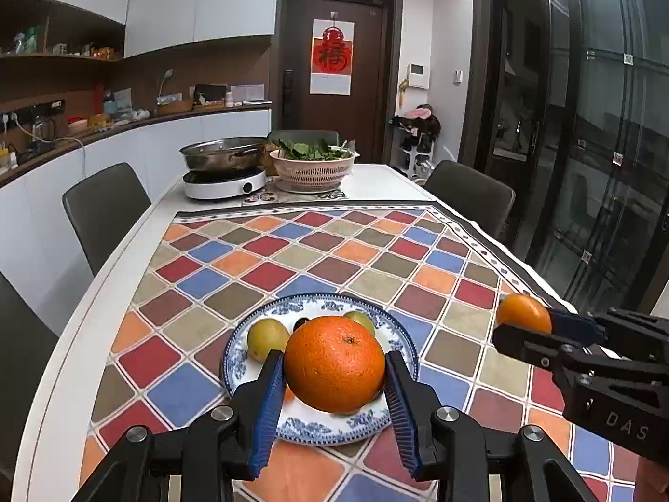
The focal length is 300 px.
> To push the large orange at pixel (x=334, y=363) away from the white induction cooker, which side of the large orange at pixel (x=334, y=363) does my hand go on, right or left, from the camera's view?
Left.
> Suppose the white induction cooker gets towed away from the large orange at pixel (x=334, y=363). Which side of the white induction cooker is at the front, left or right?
Left.
